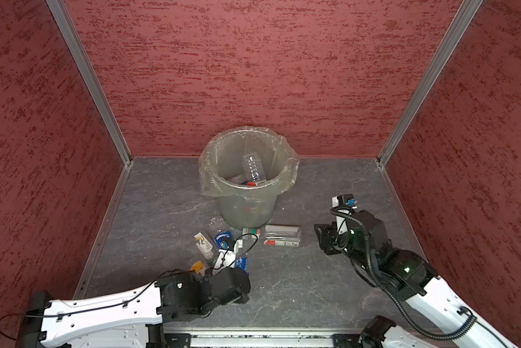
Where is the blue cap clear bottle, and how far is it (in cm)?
(252, 162), 99.9 cm
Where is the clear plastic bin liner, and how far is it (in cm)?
(263, 166), 98.2 cm
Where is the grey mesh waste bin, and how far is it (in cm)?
(264, 166), 98.2 cm
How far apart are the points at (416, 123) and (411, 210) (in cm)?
34.3
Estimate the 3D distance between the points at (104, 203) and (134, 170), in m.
0.194
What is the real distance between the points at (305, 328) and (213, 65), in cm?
90.2
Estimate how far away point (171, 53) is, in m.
0.892
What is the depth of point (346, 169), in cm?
120.4
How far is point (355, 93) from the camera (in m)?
1.012
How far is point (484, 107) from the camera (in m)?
0.751
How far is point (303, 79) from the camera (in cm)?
96.1
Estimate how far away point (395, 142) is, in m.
1.170
